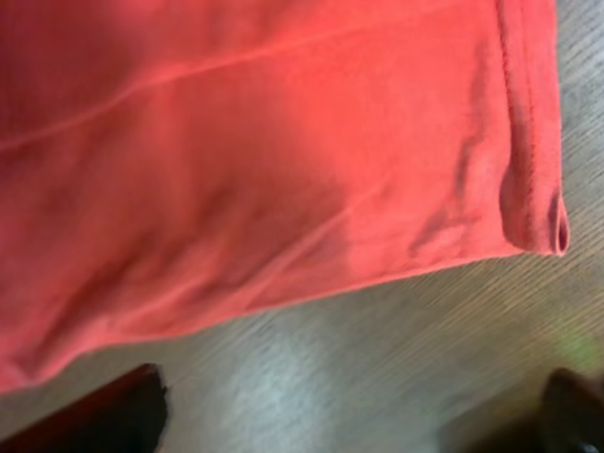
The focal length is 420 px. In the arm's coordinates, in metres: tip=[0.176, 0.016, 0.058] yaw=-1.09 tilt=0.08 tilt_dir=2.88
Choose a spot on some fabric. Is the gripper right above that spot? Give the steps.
Fabric: pixel (221, 158)
Spot straight below the gripper: (364, 236)
Offset right in the image: about -0.050 m
Offset up in the image: about 0.029 m
Image right, in the arm's axes = (cos(yaw), sin(yaw)) = (cos(-1.09), sin(-1.09)) = (0.462, -0.887)
Image up, in the arm's axes = (-sin(yaw), cos(yaw)) = (0.887, 0.462)
Move = offset right * image right + offset up * image up = -0.050 * (0.462, -0.887) + 0.029 * (0.887, 0.462) = (0.003, 0.058) m
New position = tip + move = (0.176, 0.016) + (0.003, 0.058) = (0.179, 0.074) m
Length of the move = sqrt(0.003^2 + 0.058^2) = 0.058 m
Lined up (within 0.02 m)? 0.058 >= 0.02, so no
